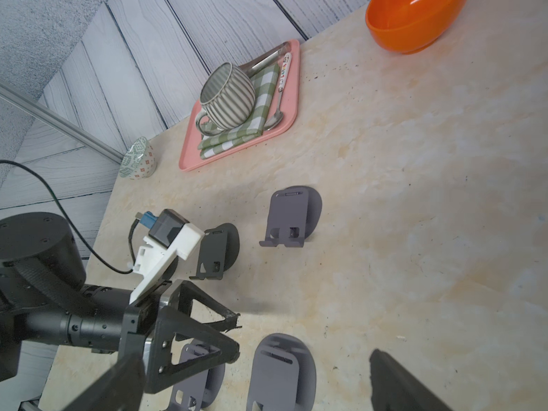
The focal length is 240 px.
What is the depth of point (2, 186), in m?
0.609
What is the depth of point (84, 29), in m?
0.506
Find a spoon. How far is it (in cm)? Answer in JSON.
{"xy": [272, 121], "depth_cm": 41.3}
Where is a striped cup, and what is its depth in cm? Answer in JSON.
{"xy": [228, 92], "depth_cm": 40.7}
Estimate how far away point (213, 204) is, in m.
0.444
